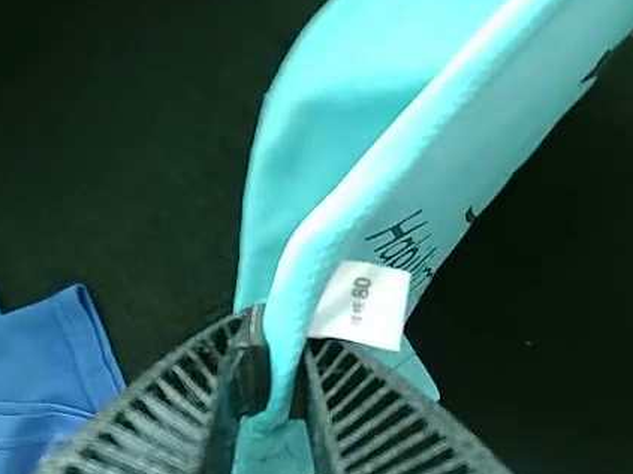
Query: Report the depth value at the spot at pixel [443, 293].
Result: About 34.4cm from the camera.
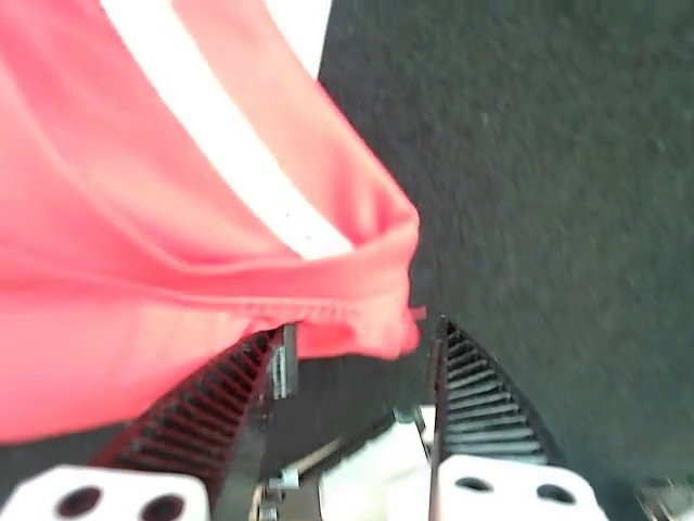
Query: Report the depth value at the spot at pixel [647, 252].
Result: About 15.9cm from the camera.
